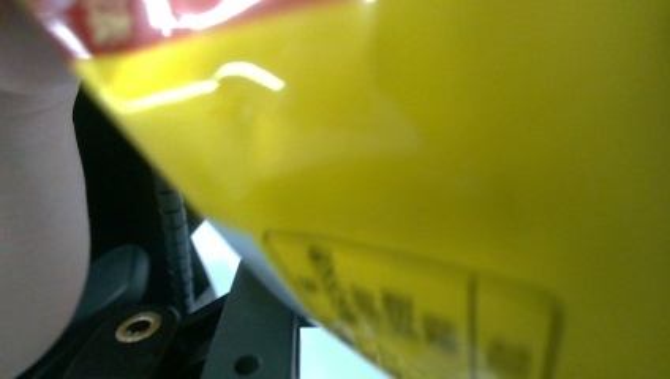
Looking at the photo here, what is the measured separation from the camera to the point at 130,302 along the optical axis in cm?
28.2

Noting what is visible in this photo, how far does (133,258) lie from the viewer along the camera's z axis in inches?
12.31

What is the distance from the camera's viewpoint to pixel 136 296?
0.287m

